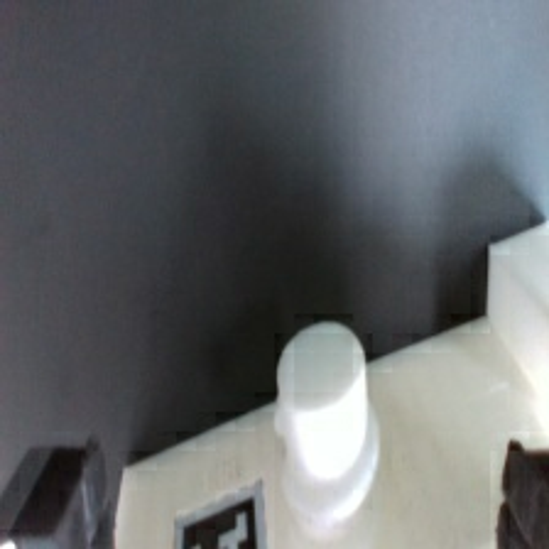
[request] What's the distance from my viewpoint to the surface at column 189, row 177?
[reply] The surface at column 189, row 177 sits about 10.3 centimetres away.
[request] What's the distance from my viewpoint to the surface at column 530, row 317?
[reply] The surface at column 530, row 317 sits about 10.7 centimetres away.
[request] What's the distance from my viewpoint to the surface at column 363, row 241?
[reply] The surface at column 363, row 241 sits about 11.5 centimetres away.
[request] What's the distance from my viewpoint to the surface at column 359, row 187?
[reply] The surface at column 359, row 187 sits about 11.1 centimetres away.
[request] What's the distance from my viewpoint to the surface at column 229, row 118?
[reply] The surface at column 229, row 118 sits about 10.1 centimetres away.
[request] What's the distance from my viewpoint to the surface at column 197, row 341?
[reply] The surface at column 197, row 341 sits about 11.5 centimetres away.
